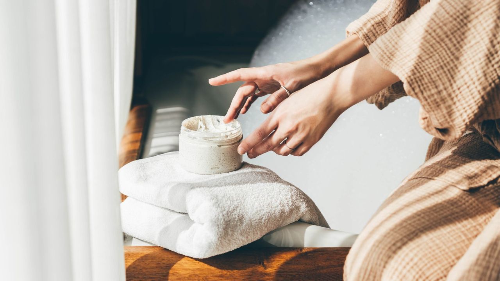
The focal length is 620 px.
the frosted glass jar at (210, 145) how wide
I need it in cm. 8.8
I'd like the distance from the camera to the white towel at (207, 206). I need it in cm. 82.7
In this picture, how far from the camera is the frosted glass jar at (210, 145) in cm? 90.4
